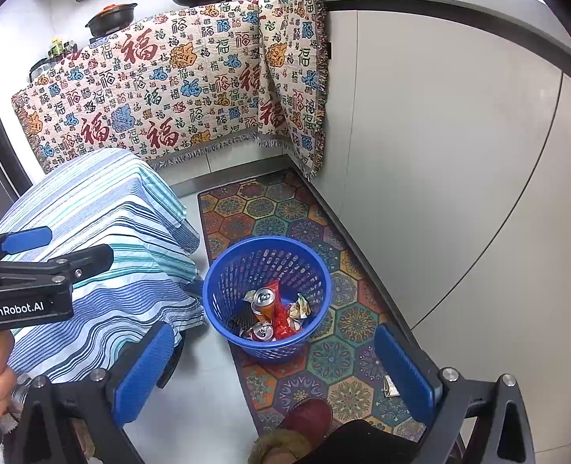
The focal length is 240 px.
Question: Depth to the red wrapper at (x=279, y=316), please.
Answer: The depth is 23.9 in.

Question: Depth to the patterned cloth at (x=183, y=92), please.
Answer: The depth is 28.0 in.

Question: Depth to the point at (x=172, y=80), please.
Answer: The depth is 26.0 in.

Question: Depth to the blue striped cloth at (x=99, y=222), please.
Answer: The depth is 12.2 in.

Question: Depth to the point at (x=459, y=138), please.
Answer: The depth is 12.4 in.

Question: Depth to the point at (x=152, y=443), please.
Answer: The depth is 15.3 in.

